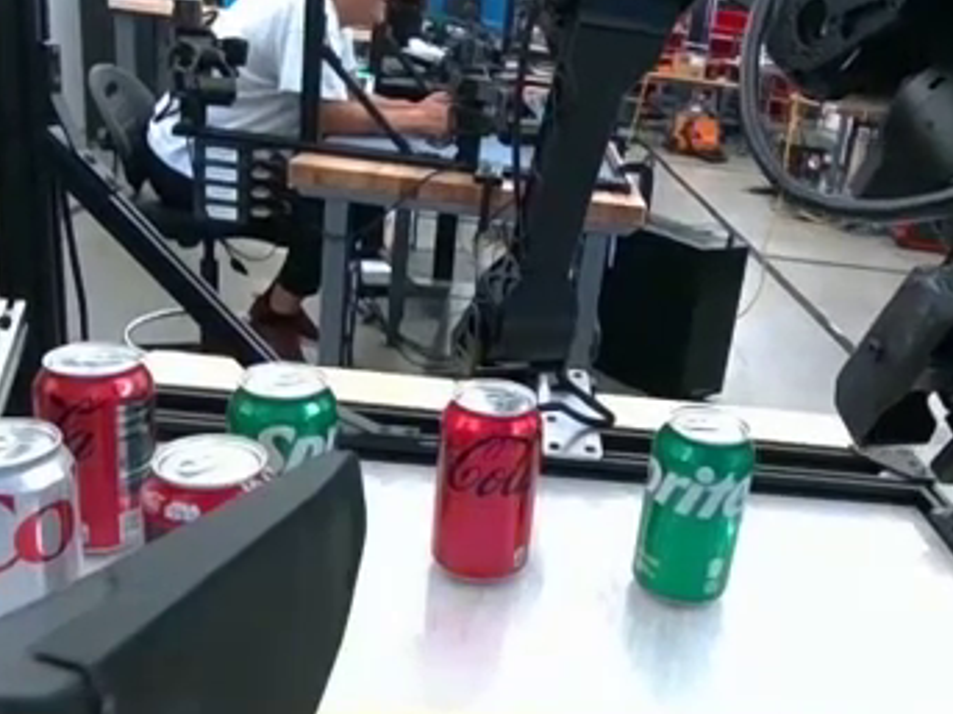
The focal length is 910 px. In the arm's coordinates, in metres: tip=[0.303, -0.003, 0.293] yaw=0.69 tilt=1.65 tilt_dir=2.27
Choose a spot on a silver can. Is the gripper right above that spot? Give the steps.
Silver can: at (1, 493)
Going straight down, the gripper lands: below the picture
Error right in the picture ≈ -0.274 m
Error up in the picture ≈ 0.291 m
Picture right, in the arm's axes = (cos(yaw), sin(yaw)) = (cos(0.69), sin(0.69)) = (0.771, 0.637)
Picture up, in the arm's axes = (-sin(yaw), cos(yaw)) = (-0.637, 0.771)
Move = error right × picture right + error up × picture up = -0.274 × (0.771, 0.637) + 0.291 × (-0.637, 0.771) = (-0.397, 0.050) m
Goal = tip + move = (0.303, -0.003) + (-0.397, 0.050) = (-0.094, 0.047) m
Distance to move = √((-0.397)² + 0.050²) = 0.400 m
Lined up (within 0.02 m)? 0.400 ≥ 0.02, so no
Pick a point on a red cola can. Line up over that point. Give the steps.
Red cola can: at (209, 468)
Going straight down, the gripper lands: below the picture
Error right in the picture ≈ -0.187 m
Error up in the picture ≈ 0.320 m
Picture right, in the arm's axes = (cos(yaw), sin(yaw)) = (cos(0.69), sin(0.69)) = (0.771, 0.637)
Picture up, in the arm's axes = (-sin(yaw), cos(yaw)) = (-0.637, 0.771)
Move = error right × picture right + error up × picture up = -0.187 × (0.771, 0.637) + 0.320 × (-0.637, 0.771) = (-0.348, 0.128) m
Goal = tip + move = (0.303, -0.003) + (-0.348, 0.128) = (-0.045, 0.125) m
Distance to move = √((-0.348)² + 0.128²) = 0.371 m
Lined up before the move (within 0.02 m)? 0.371 ≥ 0.02, so no
